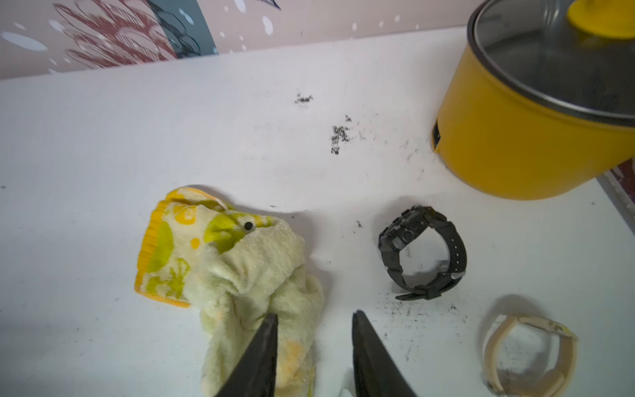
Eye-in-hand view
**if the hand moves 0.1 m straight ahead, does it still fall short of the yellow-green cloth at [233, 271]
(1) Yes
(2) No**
2

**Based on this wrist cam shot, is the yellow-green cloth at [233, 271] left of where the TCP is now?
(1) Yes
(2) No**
1

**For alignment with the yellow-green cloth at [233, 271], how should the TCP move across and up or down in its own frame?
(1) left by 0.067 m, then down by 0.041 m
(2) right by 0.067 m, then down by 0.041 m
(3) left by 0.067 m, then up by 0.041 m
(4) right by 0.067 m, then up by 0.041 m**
1

